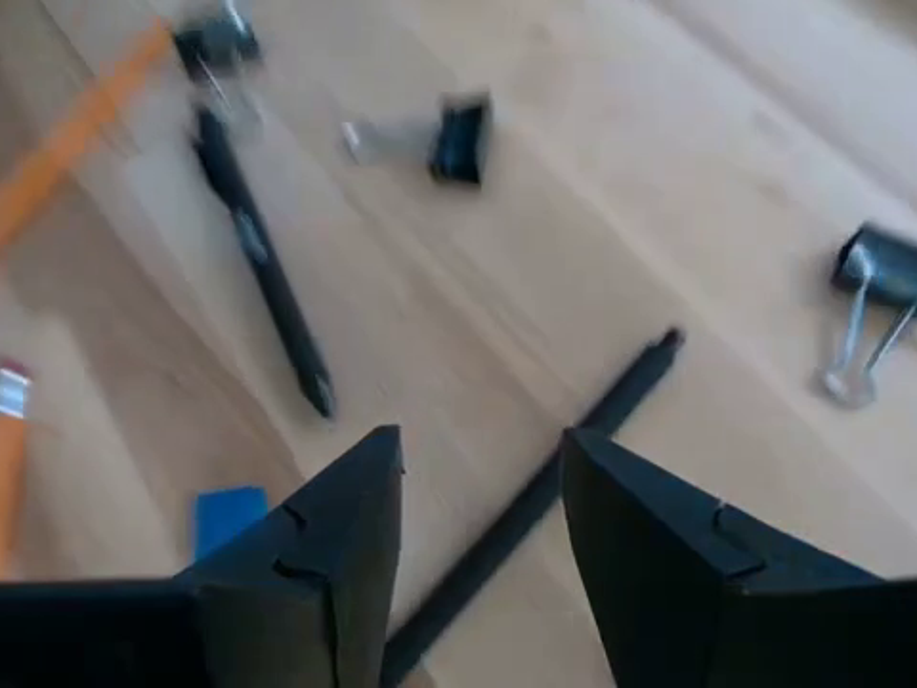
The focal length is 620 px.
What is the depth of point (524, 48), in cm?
26.0
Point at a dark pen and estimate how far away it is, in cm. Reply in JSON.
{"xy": [214, 150], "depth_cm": 24.1}
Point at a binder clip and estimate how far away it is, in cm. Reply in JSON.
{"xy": [898, 276], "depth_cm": 19.8}
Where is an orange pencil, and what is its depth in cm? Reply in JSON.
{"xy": [2, 480], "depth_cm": 19.7}
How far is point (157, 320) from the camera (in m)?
0.22
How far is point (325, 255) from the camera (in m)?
0.23
